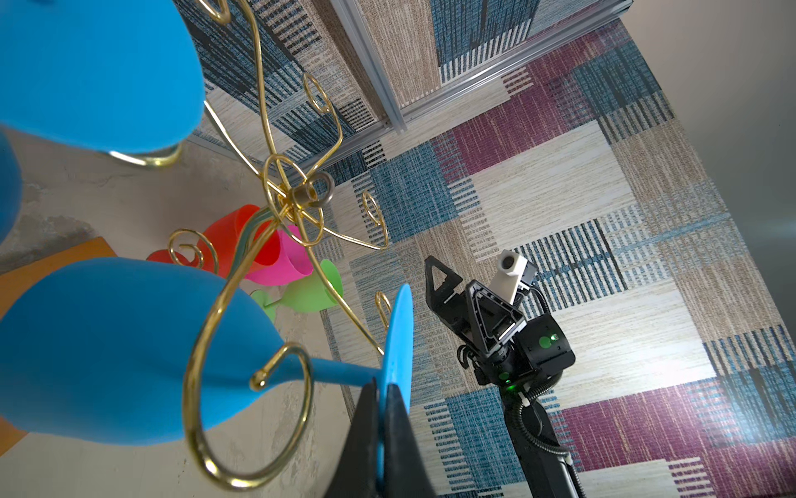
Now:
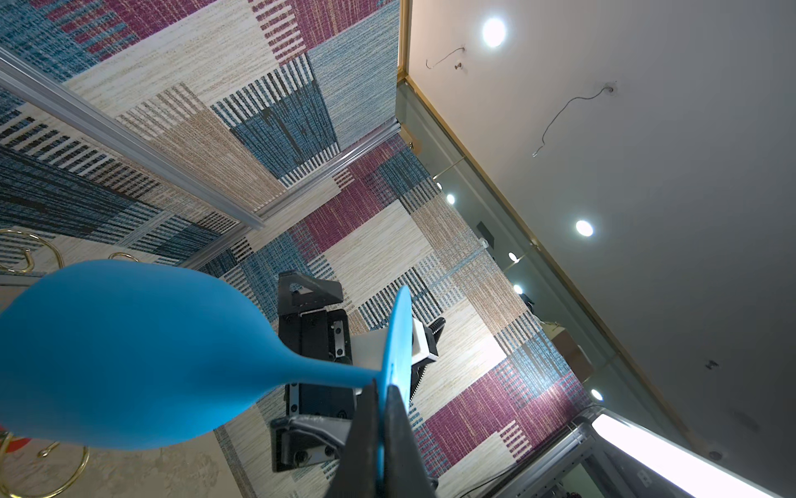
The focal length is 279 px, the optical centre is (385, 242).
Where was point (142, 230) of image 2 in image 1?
[288, 104]
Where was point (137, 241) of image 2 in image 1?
[281, 117]
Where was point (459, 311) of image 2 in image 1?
[655, 295]
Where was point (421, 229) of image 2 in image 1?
[623, 168]
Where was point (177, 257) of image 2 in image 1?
[310, 149]
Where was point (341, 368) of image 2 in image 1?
moved
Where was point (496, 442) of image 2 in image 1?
[660, 471]
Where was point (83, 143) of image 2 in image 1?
out of view
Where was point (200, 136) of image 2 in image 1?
out of view
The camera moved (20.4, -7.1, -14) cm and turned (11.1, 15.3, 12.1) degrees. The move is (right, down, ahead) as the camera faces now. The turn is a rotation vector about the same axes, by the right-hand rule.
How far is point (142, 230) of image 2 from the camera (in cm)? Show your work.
In image 1: (288, 104)
Lens distortion: small, but non-square pixels can throw off triangulation
Depth ≈ 70.3 cm
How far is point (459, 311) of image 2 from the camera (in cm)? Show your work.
In image 1: (655, 295)
Lens distortion: small
Without the rotation = (655, 295) rotated by (-11.1, -15.3, -12.1) degrees = (553, 295)
Parallax in x = 553 − 459 = 94 px
Pixels from centre = 553 − 385 = 168 px
Depth = (focal length × move right − pixels from centre × move ahead) ÷ parallax = (279 × 20.4 − 168 × (-14)) ÷ 94 = (5691.6 − (-2352)) ÷ 94 = 8043.6 ÷ 94 = 85.6 cm
